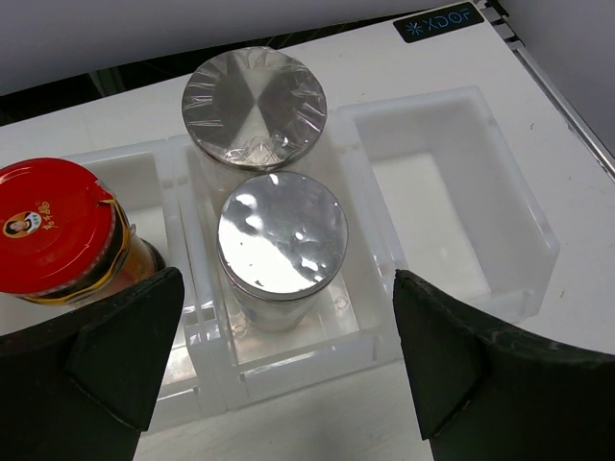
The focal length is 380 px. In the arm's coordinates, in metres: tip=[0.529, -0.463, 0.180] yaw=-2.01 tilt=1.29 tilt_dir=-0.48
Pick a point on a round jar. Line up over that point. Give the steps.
Round jar: at (282, 228)
Going straight down, the gripper lands at: (285, 281)
Error right in the picture ≈ -0.001 m
Error up in the picture ≈ 0.023 m
Picture right, in the arm's axes = (cos(yaw), sin(yaw)) = (cos(-2.01), sin(-2.01)) = (-0.425, -0.905)
Picture up, in the arm's axes = (-sin(yaw), cos(yaw)) = (0.905, -0.425)
Move = error right * picture right + error up * picture up = -0.001 * (-0.425, -0.905) + 0.023 * (0.905, -0.425) = (0.021, -0.009) m
Goal = tip + move = (0.529, -0.463) + (0.021, -0.009) = (0.550, -0.472) m
Length of the move = sqrt(0.021^2 + (-0.009)^2) = 0.023 m
Already lined up (within 0.02 m)? 0.023 >= 0.02, so no
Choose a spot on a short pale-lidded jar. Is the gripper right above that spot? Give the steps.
Short pale-lidded jar: at (253, 103)
Going straight down, the gripper lands at: (285, 281)
Error right in the picture ≈ -0.016 m
Error up in the picture ≈ 0.082 m
Picture right, in the arm's axes = (cos(yaw), sin(yaw)) = (cos(-2.01), sin(-2.01)) = (-0.425, -0.905)
Picture up, in the arm's axes = (-sin(yaw), cos(yaw)) = (0.905, -0.425)
Move = error right * picture right + error up * picture up = -0.016 * (-0.425, -0.905) + 0.082 * (0.905, -0.425) = (0.081, -0.020) m
Goal = tip + move = (0.529, -0.463) + (0.081, -0.020) = (0.610, -0.483) m
Length of the move = sqrt(0.081^2 + (-0.020)^2) = 0.083 m
Lined up (within 0.02 m)? 0.083 >= 0.02, so no
